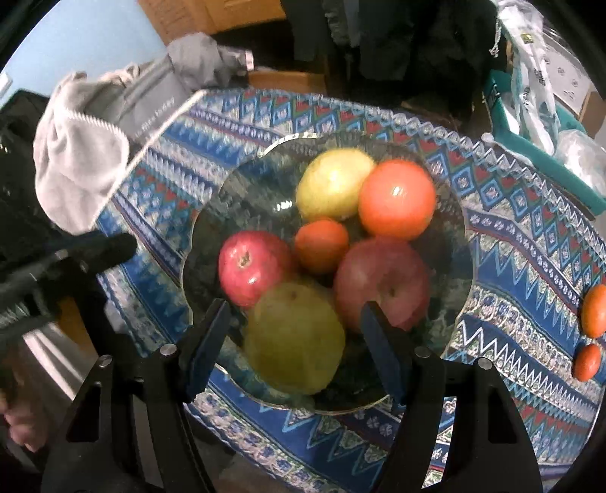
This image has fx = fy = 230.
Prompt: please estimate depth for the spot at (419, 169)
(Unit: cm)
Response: 15.3 cm

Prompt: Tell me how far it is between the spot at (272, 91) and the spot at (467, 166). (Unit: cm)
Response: 29.7 cm

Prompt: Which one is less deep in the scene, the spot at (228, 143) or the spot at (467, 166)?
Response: the spot at (467, 166)

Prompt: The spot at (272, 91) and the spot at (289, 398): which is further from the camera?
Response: the spot at (272, 91)

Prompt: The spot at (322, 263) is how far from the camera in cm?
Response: 18.1 cm

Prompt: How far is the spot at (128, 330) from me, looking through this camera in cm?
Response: 21.3 cm

